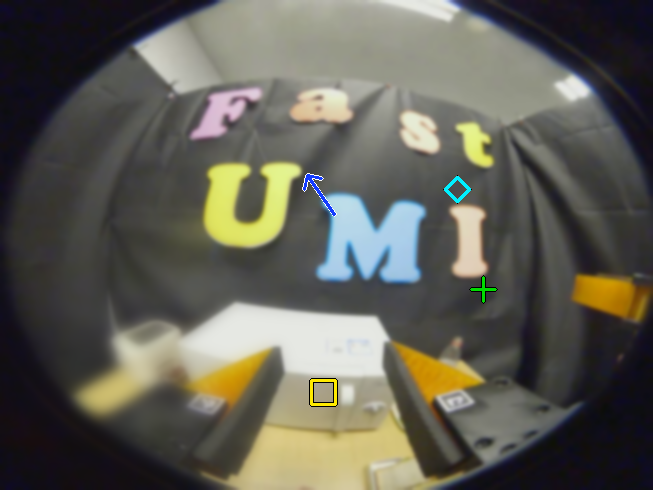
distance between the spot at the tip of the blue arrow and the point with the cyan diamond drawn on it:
586 millimeters.
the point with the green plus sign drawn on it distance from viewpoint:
694 millimeters.
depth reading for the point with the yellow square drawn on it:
305 millimeters.
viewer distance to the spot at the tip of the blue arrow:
712 millimeters.
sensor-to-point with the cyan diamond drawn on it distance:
730 millimeters.
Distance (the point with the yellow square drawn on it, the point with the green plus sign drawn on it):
755 millimeters.
